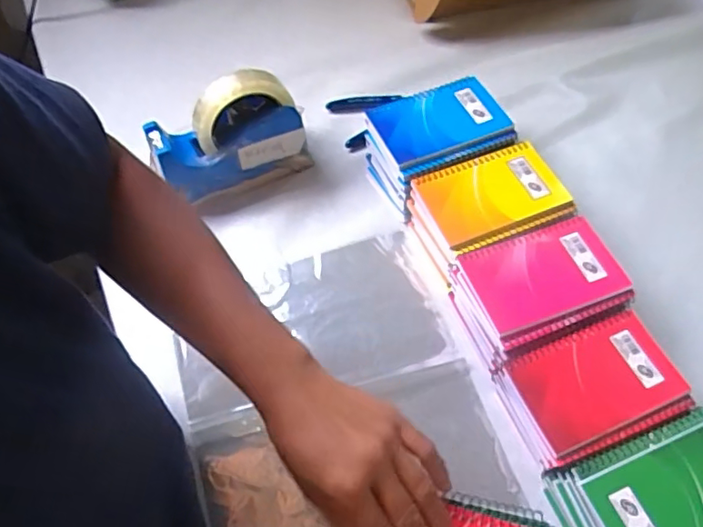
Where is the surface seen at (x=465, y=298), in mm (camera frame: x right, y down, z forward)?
(102, 33, 492)

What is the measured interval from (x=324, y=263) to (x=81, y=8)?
519 mm

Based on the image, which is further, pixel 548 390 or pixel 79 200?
pixel 548 390

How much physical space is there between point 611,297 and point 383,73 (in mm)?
387

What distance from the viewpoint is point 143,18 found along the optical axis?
779mm

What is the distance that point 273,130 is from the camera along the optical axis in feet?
1.874

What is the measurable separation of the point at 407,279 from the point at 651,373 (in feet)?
0.760

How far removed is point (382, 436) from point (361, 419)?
0.053ft

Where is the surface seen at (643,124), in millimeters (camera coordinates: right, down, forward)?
(341, -161, 655)

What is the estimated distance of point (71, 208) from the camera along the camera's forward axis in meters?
0.313

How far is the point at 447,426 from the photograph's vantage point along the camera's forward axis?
18.95 inches

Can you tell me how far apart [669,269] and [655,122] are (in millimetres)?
196

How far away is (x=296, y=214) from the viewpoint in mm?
596

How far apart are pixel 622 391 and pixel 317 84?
0.484 m

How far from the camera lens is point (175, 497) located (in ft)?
1.053

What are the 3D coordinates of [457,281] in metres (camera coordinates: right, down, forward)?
(0.096, 0.017, 0.493)

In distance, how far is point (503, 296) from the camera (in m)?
0.476

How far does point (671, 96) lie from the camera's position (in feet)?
2.200

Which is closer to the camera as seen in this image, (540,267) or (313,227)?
(540,267)

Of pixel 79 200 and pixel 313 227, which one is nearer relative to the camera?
pixel 79 200

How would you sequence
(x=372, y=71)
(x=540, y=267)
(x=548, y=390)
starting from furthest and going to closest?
(x=372, y=71)
(x=540, y=267)
(x=548, y=390)

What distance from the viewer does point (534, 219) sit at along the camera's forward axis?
1.687ft

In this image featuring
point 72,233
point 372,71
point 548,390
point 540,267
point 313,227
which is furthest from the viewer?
point 372,71
